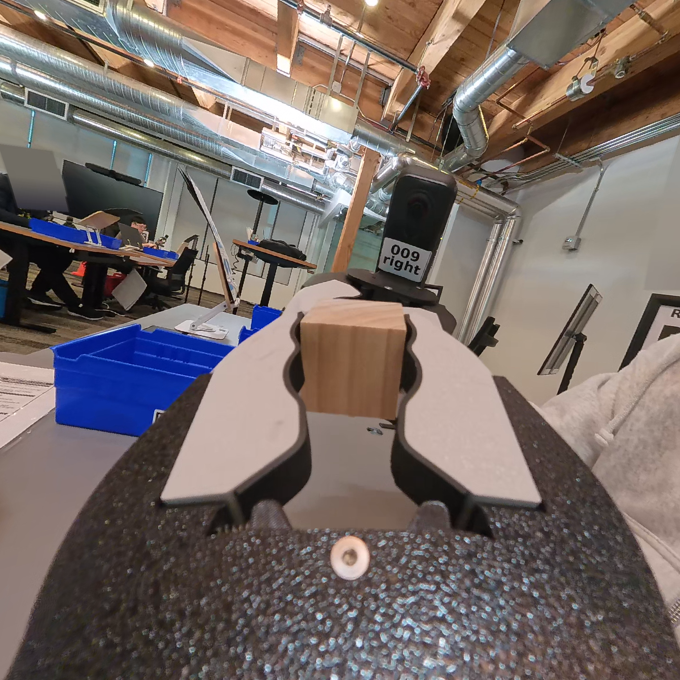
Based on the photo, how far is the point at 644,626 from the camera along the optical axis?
43mm

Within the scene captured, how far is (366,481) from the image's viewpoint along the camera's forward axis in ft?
1.561

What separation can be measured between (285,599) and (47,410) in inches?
21.92

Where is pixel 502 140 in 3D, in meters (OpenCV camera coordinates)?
(1.732, -2.113, 3.276)

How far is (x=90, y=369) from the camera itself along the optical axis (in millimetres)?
402

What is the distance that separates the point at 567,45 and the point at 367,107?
256.4 cm

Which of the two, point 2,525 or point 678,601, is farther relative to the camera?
point 2,525

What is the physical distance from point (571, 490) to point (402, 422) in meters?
0.036

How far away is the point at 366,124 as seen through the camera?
3382mm

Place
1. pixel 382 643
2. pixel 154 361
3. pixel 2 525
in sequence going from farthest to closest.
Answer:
pixel 154 361 → pixel 2 525 → pixel 382 643

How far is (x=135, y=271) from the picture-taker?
12.342ft

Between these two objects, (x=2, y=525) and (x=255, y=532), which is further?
(x=2, y=525)

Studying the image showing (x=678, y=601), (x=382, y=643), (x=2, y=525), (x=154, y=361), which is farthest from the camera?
(x=154, y=361)

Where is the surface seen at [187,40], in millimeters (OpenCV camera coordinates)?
(-1322, -2639, 2851)

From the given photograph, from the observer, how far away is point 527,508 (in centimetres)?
5.8

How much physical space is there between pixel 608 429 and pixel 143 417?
1.832ft

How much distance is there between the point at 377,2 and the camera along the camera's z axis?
271.6 cm

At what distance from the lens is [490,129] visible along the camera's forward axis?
11.639 feet

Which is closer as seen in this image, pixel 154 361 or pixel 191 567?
pixel 191 567

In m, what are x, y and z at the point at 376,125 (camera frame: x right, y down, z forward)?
(0.449, -2.540, 3.739)

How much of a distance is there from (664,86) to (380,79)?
2.598 meters

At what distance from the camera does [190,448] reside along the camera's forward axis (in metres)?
0.072

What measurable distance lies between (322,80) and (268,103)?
882 millimetres
